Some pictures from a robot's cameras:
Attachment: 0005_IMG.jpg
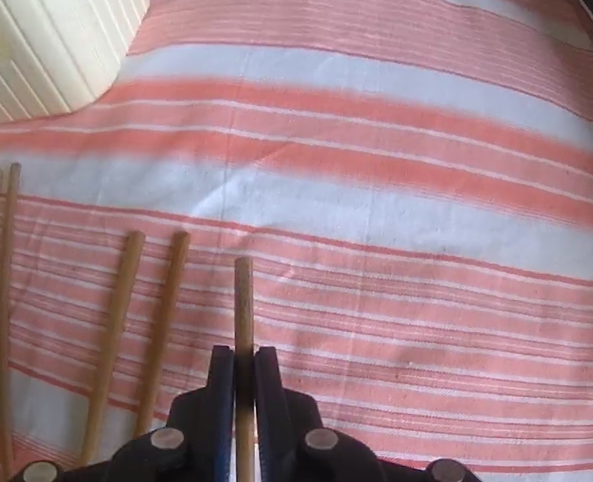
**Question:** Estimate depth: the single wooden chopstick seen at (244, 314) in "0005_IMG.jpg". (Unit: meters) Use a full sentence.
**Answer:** The single wooden chopstick seen at (244, 314) in "0005_IMG.jpg" has a depth from the camera of 0.133 m.

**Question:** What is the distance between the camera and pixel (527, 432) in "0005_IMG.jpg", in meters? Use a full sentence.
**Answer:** In camera coordinates, pixel (527, 432) in "0005_IMG.jpg" has a depth of 0.131 m.

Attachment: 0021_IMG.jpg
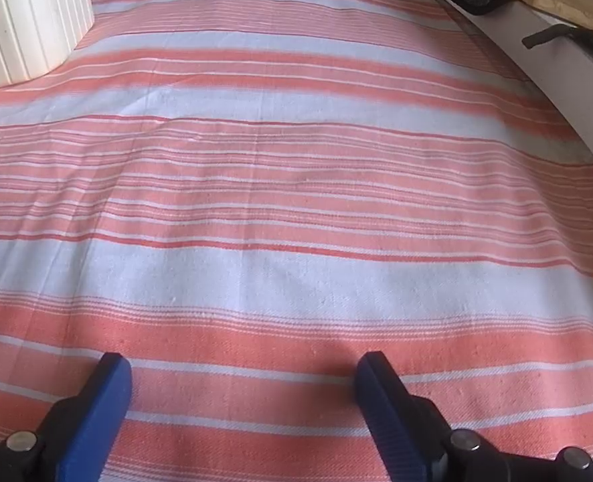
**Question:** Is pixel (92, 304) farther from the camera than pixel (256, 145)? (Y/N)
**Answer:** N

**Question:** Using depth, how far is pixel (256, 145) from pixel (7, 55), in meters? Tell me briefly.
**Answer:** As the crow flies, pixel (256, 145) to pixel (7, 55) is 0.195 m.

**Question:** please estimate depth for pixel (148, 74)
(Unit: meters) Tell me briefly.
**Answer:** Pixel (148, 74) is at a depth of 0.223 m.

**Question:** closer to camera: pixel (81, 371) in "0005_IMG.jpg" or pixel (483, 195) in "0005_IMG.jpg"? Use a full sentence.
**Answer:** Between pixel (483, 195) in "0005_IMG.jpg" and pixel (81, 371) in "0005_IMG.jpg", the nearer to the camera turns out to be pixel (81, 371) in "0005_IMG.jpg".

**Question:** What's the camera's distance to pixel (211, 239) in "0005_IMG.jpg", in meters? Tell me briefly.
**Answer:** Measured from the camera, pixel (211, 239) in "0005_IMG.jpg" is 0.167 m away.

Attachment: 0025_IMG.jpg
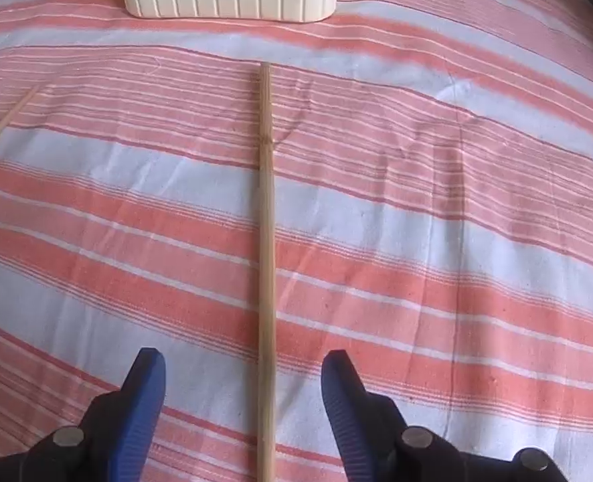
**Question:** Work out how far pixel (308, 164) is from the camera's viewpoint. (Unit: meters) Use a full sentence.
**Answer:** From the look of it, pixel (308, 164) is 0.190 m from the camera.

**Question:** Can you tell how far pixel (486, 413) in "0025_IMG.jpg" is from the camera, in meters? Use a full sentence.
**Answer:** In camera coordinates, pixel (486, 413) in "0025_IMG.jpg" has a depth of 0.135 m.

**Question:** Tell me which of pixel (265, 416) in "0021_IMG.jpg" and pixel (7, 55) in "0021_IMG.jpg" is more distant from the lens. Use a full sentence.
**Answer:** Comparing pixel (265, 416) in "0021_IMG.jpg" with pixel (7, 55) in "0021_IMG.jpg", the object at greater depth is pixel (7, 55) in "0021_IMG.jpg".

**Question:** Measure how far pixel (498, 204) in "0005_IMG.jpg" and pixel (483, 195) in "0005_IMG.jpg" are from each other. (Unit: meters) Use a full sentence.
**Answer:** Between pixel (498, 204) in "0005_IMG.jpg" and pixel (483, 195) in "0005_IMG.jpg", the distance is 0.008 m.

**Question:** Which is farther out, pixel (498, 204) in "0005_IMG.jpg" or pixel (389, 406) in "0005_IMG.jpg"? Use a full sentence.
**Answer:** Of pixel (498, 204) in "0005_IMG.jpg" and pixel (389, 406) in "0005_IMG.jpg", the more remote from the camera is pixel (498, 204) in "0005_IMG.jpg".

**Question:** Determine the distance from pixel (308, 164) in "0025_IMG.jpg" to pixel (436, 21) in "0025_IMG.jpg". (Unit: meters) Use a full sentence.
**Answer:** The vector from pixel (308, 164) in "0025_IMG.jpg" to pixel (436, 21) in "0025_IMG.jpg" has a length of 0.186 m.

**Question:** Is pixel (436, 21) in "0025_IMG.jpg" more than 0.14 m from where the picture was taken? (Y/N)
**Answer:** Y

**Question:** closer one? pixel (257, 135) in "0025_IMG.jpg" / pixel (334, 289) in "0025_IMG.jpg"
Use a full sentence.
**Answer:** Looking at pixel (257, 135) in "0025_IMG.jpg" and pixel (334, 289) in "0025_IMG.jpg", the camera sits closer to pixel (334, 289) in "0025_IMG.jpg".

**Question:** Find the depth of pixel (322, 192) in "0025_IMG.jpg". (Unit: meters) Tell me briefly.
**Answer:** The depth of pixel (322, 192) in "0025_IMG.jpg" is 0.182 m.

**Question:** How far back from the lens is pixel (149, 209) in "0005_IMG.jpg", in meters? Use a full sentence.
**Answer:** Looking through the camera, pixel (149, 209) in "0005_IMG.jpg" is about 0.173 m away.

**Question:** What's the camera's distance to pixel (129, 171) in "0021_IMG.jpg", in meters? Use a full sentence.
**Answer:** The estimated depth of pixel (129, 171) in "0021_IMG.jpg" from the camera is 0.170 m.

